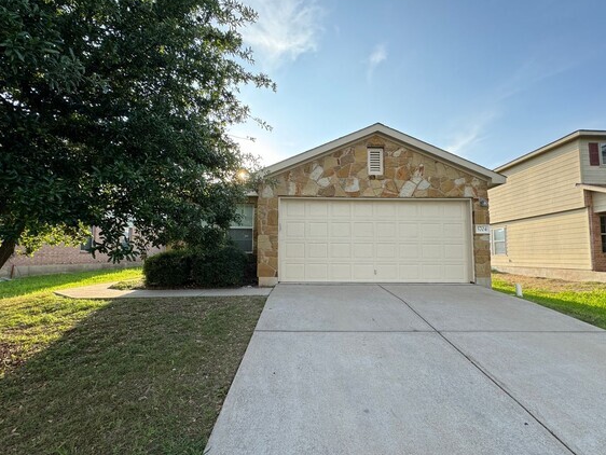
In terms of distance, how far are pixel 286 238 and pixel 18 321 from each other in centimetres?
550

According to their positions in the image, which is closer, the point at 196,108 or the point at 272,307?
the point at 196,108

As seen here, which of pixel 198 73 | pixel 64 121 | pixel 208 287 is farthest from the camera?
pixel 208 287

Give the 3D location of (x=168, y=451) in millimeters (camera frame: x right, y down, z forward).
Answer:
(-935, 1567, 2100)

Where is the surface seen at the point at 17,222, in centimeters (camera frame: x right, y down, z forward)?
(-224, -3, 245)

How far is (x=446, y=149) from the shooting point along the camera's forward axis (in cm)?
833

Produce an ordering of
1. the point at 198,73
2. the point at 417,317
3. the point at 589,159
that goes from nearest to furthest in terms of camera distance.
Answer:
the point at 198,73, the point at 417,317, the point at 589,159

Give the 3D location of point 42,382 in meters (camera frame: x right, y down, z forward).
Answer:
(-2.68, 1.60, 3.15)

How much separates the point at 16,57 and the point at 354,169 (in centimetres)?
706

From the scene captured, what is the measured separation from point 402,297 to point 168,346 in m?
4.73

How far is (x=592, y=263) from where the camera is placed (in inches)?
453

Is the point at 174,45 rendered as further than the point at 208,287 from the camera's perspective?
No

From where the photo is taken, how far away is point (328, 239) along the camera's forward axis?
8.32 metres

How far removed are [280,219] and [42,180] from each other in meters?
5.98

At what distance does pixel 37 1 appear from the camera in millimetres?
2783

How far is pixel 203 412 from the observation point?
101 inches

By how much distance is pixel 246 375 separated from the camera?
317 centimetres

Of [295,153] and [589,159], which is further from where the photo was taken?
[589,159]

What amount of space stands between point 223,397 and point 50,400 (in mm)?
1590

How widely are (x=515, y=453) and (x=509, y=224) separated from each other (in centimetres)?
1679

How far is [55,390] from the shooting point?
2.96 meters

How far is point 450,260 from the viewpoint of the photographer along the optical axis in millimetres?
8305

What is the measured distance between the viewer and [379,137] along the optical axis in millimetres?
8514
